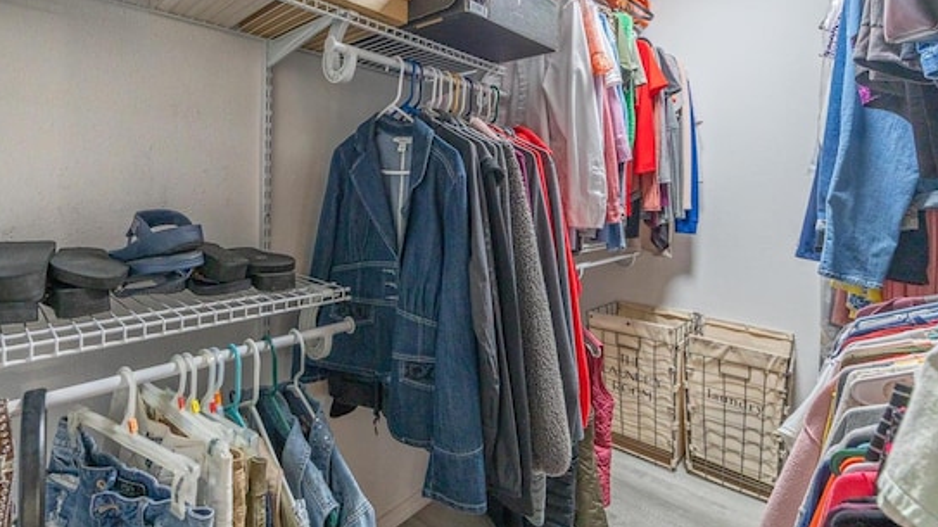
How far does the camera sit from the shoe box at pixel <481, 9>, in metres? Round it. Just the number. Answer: 1.11
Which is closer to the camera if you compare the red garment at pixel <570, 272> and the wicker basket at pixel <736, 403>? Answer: red garment
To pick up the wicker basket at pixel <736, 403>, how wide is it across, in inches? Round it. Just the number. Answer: 13
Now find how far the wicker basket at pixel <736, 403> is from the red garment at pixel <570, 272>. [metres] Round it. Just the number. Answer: 1.12
